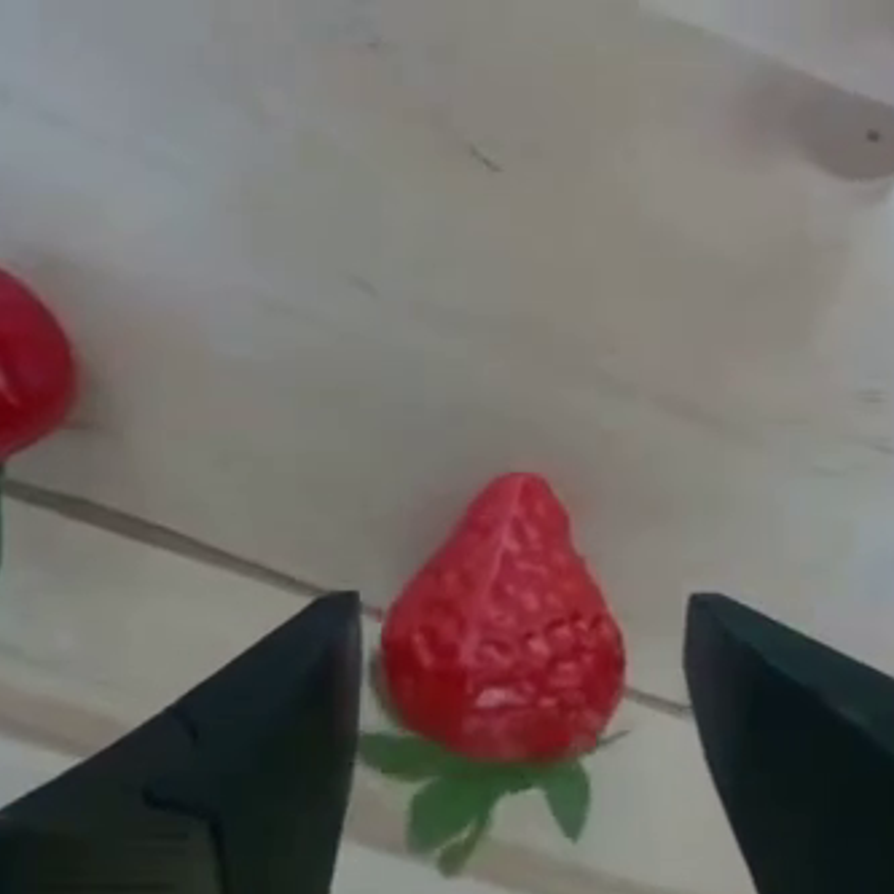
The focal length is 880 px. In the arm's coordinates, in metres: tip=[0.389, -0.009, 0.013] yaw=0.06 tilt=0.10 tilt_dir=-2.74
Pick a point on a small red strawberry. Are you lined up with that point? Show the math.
Small red strawberry: at (503, 659)
Where the gripper would land: (548, 633)
Error right in the picture ≈ -0.005 m
Error up in the picture ≈ 0.000 m
Picture right, in the arm's axes = (cos(yaw), sin(yaw)) = (cos(0.06), sin(0.06)) = (0.998, 0.060)
Picture up, in the arm's axes = (-sin(yaw), cos(yaw)) = (-0.060, 0.998)
Move = error right × picture right + error up × picture up = -0.005 × (0.998, 0.060) + 0.000 × (-0.060, 0.998) = (-0.005, 0.000) m
New position = tip + move = (0.389, -0.009) + (-0.005, 0.000) = (0.384, -0.009) m
Length of the move = √((-0.005)² + 0.000²) = 0.005 m
Lined up (within 0.02 m)? 0.005 < 0.02, so yes
